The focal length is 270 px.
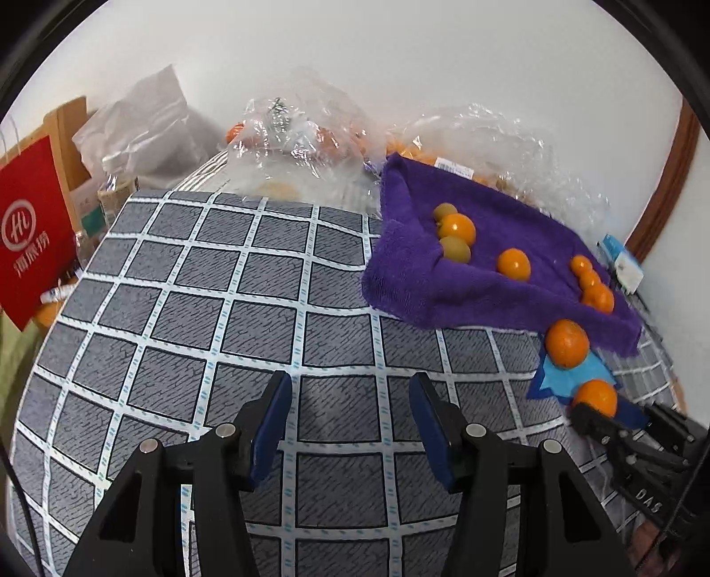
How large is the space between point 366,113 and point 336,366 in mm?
431

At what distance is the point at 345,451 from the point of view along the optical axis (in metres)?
0.105

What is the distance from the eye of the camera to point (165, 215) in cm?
16.5

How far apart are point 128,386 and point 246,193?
0.183 metres

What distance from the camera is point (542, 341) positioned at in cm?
17.8

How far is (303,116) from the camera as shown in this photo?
25.2 cm

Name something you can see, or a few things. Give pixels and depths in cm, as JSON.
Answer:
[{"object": "towel", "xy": [399, 274], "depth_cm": 13.6}]

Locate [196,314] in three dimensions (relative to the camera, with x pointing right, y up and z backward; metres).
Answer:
(-0.084, -0.004, -0.132)

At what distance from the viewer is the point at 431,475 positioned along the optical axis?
102 millimetres

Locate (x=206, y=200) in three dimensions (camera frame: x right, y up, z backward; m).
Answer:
(-0.114, 0.085, -0.182)

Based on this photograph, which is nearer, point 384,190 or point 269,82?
point 384,190

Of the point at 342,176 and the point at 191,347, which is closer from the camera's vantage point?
the point at 191,347

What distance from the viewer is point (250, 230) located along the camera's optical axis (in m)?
0.180

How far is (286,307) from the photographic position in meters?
0.150

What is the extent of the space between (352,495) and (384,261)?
11.0cm

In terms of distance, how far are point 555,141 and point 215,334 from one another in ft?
2.017

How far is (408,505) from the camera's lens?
0.297 ft

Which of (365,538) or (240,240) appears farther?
(240,240)
